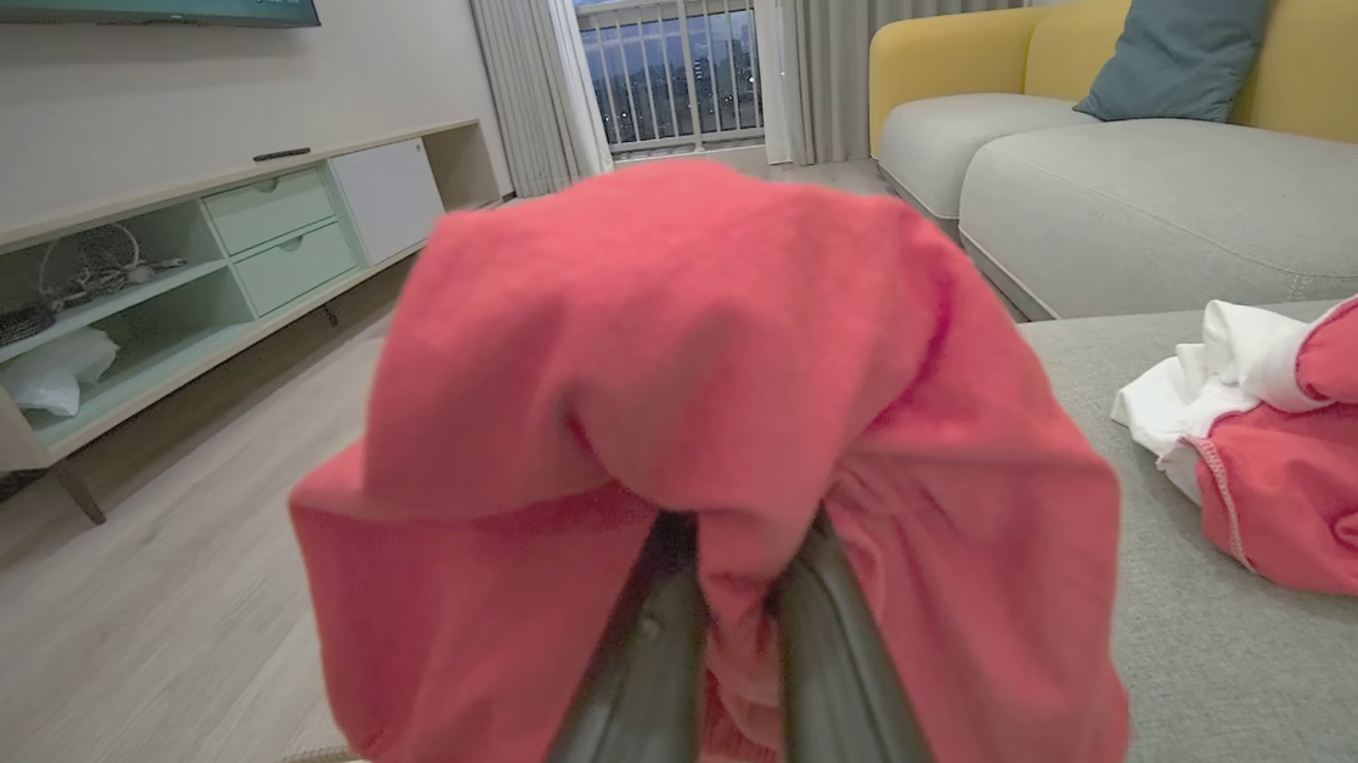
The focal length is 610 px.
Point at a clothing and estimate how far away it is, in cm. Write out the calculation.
Location: (1325, 425)
Opposite edges: (1314, 322), (1314, 589)
Apparent size = 589 - 322 = 267 px
Actual size ≈ 10.8 cm
Distance = focal length × actual size / apparent size = 610 × 10.8 / 267 = 24.7 cm
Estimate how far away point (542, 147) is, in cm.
359.0
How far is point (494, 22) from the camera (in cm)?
331.7
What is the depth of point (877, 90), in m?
2.852
